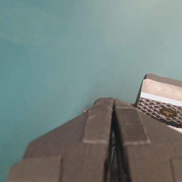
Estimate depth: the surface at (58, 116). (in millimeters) 210
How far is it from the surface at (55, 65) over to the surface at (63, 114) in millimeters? 41
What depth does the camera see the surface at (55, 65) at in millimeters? 227
